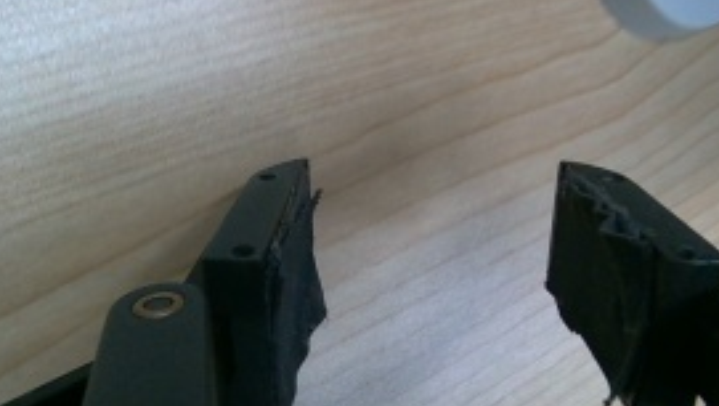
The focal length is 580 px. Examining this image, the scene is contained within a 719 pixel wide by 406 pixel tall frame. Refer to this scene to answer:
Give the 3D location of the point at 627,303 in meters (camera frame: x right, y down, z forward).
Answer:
(0.036, 0.013, 0.076)

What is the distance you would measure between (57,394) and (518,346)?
9.9 centimetres

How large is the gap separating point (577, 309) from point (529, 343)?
0.05 metres

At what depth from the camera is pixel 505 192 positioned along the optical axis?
0.13 m

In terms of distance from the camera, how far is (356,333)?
118 millimetres

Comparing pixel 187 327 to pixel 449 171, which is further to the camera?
pixel 449 171

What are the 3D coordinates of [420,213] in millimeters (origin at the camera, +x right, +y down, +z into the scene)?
(13, 2, 121)

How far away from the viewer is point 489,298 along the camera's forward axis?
12.9 cm

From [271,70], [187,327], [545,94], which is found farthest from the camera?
[545,94]

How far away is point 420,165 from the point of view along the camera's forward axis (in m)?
0.12

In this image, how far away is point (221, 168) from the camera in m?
0.10

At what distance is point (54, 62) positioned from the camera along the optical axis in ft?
0.31

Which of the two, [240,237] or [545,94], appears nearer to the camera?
[240,237]

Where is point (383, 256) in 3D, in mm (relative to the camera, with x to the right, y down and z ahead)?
(5, 11, 119)

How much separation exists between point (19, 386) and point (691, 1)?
15.8 cm

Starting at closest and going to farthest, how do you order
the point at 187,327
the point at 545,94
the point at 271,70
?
the point at 187,327 → the point at 271,70 → the point at 545,94

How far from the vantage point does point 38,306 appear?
9.6 centimetres

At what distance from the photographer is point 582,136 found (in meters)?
0.14

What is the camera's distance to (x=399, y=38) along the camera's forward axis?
11.6cm

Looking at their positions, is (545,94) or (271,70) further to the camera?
(545,94)

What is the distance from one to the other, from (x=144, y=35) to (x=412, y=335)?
3.07 inches

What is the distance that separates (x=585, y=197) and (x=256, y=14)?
0.07 metres
